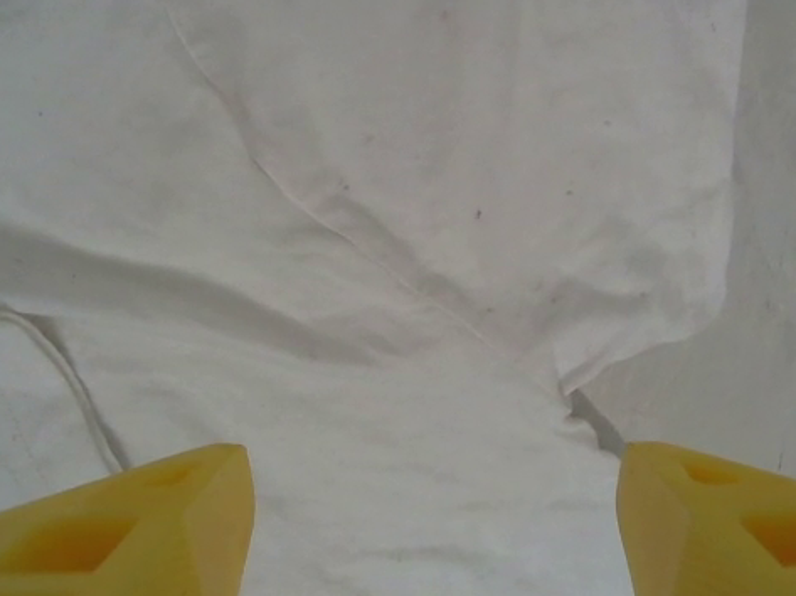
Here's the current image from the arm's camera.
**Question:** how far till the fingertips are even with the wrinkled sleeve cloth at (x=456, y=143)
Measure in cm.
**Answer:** approximately 12.8 cm

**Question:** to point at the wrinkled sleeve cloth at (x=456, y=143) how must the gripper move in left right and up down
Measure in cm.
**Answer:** right by 0.8 cm / up by 0.5 cm

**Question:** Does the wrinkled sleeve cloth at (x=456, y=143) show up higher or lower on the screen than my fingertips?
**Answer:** higher

